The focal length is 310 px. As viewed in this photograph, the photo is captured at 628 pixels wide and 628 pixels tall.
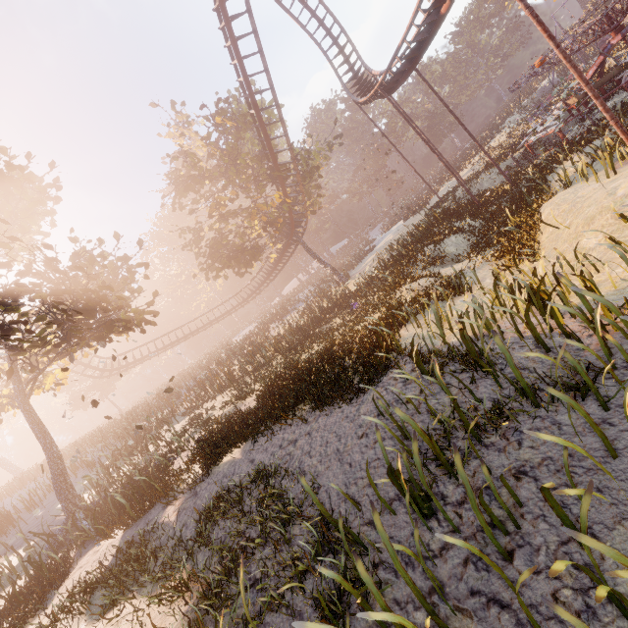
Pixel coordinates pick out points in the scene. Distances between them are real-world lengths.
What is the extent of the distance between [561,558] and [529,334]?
3921 millimetres

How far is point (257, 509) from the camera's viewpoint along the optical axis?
20.1 feet

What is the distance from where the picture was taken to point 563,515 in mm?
2514

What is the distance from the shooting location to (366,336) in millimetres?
11211

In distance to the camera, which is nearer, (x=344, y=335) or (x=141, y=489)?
(x=141, y=489)

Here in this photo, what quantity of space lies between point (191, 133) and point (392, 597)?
34.1 metres

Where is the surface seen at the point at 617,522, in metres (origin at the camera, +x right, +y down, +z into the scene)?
(2.46, 1.69, 2.54)

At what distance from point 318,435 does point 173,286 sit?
169ft

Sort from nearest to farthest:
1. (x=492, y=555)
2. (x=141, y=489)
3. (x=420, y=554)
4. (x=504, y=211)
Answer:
(x=420, y=554), (x=492, y=555), (x=141, y=489), (x=504, y=211)

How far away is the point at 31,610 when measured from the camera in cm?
799

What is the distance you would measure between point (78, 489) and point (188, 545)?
15.8m

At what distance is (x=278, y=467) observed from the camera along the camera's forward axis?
712 cm

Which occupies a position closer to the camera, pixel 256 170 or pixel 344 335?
pixel 344 335

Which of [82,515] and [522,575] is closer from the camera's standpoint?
[522,575]

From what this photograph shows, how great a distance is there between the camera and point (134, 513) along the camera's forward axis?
9.64 meters

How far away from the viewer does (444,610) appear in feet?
9.14

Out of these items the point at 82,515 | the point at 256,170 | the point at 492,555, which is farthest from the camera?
the point at 256,170

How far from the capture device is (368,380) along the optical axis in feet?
24.9

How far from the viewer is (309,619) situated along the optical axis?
10.7 feet

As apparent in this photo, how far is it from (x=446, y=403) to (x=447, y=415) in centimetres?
30

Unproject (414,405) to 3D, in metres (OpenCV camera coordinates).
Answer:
(1.75, 1.59, 5.45)

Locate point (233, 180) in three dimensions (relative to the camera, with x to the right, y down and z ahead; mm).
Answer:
(-6328, -10471, 24547)

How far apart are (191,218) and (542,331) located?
216ft
